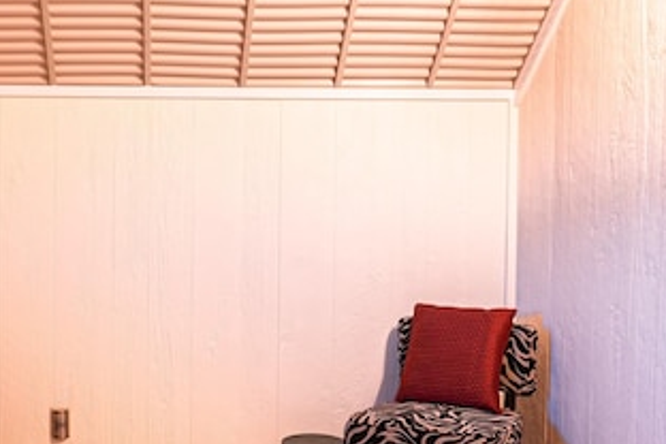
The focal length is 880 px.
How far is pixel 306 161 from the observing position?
408cm

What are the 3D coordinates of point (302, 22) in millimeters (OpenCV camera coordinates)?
(-136, -839, 3734)

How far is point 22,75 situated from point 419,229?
1.94 m

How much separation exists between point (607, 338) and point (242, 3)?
1.90m

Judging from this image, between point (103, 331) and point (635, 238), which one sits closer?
point (635, 238)

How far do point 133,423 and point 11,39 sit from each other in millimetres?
1782

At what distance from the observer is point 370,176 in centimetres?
415

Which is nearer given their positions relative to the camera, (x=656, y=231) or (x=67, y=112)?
(x=656, y=231)

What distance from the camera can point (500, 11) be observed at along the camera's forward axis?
3833 millimetres

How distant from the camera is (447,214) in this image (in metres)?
4.23

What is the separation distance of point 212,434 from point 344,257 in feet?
3.33

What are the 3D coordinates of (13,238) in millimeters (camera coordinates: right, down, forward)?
(-1433, 72, 3812)

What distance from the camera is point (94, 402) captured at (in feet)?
12.7

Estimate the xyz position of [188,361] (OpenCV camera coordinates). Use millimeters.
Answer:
(-659, 640, 3979)

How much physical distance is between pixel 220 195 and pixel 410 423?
4.37 ft

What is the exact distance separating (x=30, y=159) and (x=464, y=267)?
206 centimetres

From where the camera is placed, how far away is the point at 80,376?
3.87 metres

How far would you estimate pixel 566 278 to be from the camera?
3731 millimetres

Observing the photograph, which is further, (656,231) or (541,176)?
(541,176)

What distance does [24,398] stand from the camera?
3.82 meters

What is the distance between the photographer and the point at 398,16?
3.78 meters
